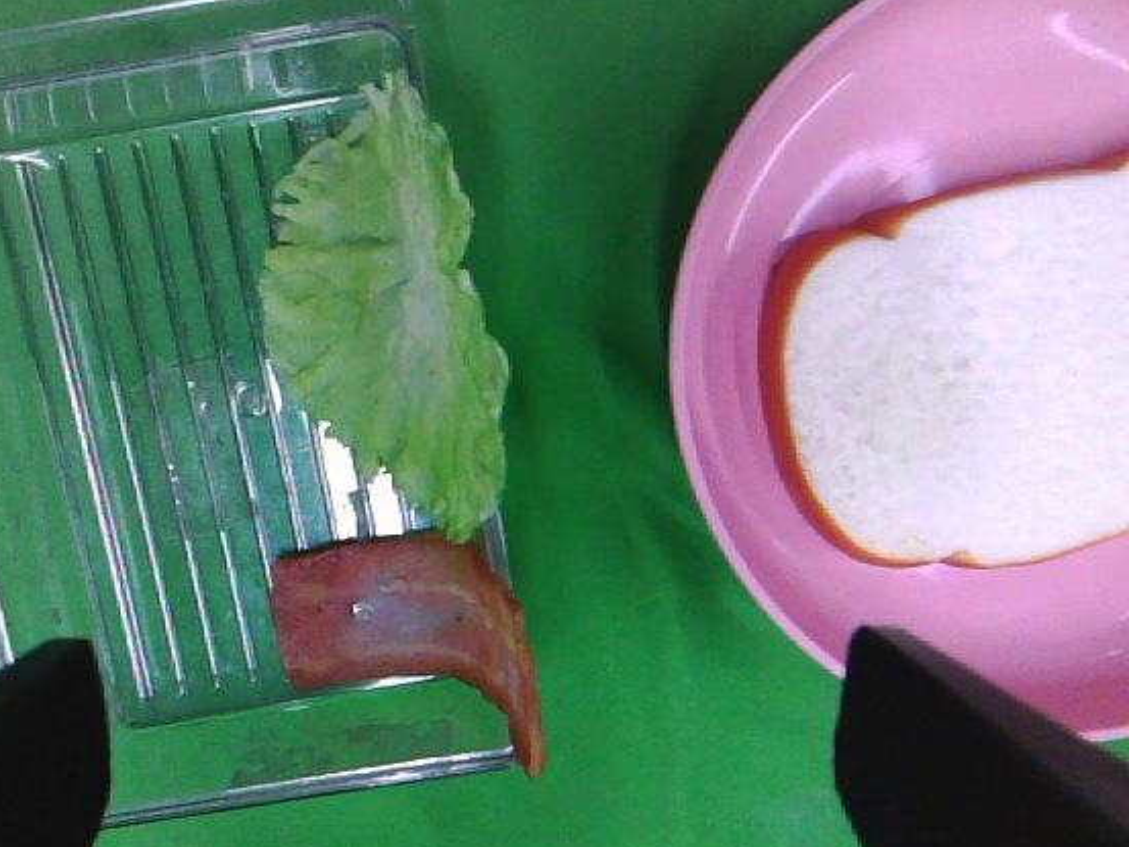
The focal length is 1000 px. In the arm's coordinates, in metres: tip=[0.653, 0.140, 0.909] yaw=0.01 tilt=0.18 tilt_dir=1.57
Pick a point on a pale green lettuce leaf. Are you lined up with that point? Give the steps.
Pale green lettuce leaf: at (382, 350)
Spot straight below the gripper: (461, 482)
Error right in the image ≈ -0.022 m
Error up in the image ≈ 0.026 m
Image right, in the arm's axes = (cos(yaw), sin(yaw)) = (cos(0.01), sin(0.01)) = (1.000, 0.010)
Image up, in the arm's axes = (-sin(yaw), cos(yaw)) = (-0.010, 1.000)
Move = error right × image right + error up × image up = -0.022 × (1.000, 0.010) + 0.026 × (-0.010, 1.000) = (-0.022, 0.026) m
New position = tip + move = (0.653, 0.140) + (-0.022, 0.026) = (0.631, 0.166) m
Distance to move = √((-0.022)² + 0.026²) = 0.034 m
Lined up (within 0.02 m)? 0.034 ≥ 0.02, so no
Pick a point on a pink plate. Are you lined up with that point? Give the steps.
Pink plate: at (927, 94)
Spot straight below the gripper: (461, 482)
Error right in the image ≈ 0.124 m
Error up in the image ≈ 0.098 m
Image right, in the arm's axes = (cos(yaw), sin(yaw)) = (cos(0.01), sin(0.01)) = (1.000, 0.010)
Image up, in the arm's axes = (-sin(yaw), cos(yaw)) = (-0.010, 1.000)
Move = error right × image right + error up × image up = 0.124 × (1.000, 0.010) + 0.098 × (-0.010, 1.000) = (0.123, 0.099) m
New position = tip + move = (0.653, 0.140) + (0.123, 0.099) = (0.776, 0.239) m
Distance to move = √(0.123² + 0.099²) = 0.158 m
Lined up (within 0.02 m)? 0.158 ≥ 0.02, so no
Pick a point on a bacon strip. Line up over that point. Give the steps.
Bacon strip: at (405, 605)
Spot straight below the gripper: (461, 482)
Error right in the image ≈ -0.015 m
Error up in the image ≈ -0.049 m
Image right, in the arm's axes = (cos(yaw), sin(yaw)) = (cos(0.01), sin(0.01)) = (1.000, 0.010)
Image up, in the arm's axes = (-sin(yaw), cos(yaw)) = (-0.010, 1.000)
Move = error right × image right + error up × image up = -0.015 × (1.000, 0.010) + (-0.049) × (-0.010, 1.000) = (-0.015, -0.049) m
New position = tip + move = (0.653, 0.140) + (-0.015, -0.049) = (0.638, 0.091) m
Distance to move = √((-0.015)² + (-0.049)²) = 0.051 m
Lined up already (within 0.02 m)? 0.051 ≥ 0.02, so no
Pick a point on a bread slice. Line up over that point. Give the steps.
Bread slice: at (946, 335)
Spot straight below the gripper: (461, 482)
Error right in the image ≈ 0.126 m
Error up in the image ≈ 0.034 m
Image right, in the arm's axes = (cos(yaw), sin(yaw)) = (cos(0.01), sin(0.01)) = (1.000, 0.010)
Image up, in the arm's axes = (-sin(yaw), cos(yaw)) = (-0.010, 1.000)
Move = error right × image right + error up × image up = 0.126 × (1.000, 0.010) + 0.034 × (-0.010, 1.000) = (0.126, 0.035) m
New position = tip + move = (0.653, 0.140) + (0.126, 0.035) = (0.779, 0.175) m
Distance to move = √(0.126² + 0.035²) = 0.131 m
Lined up already (within 0.02 m)? 0.131 ≥ 0.02, so no
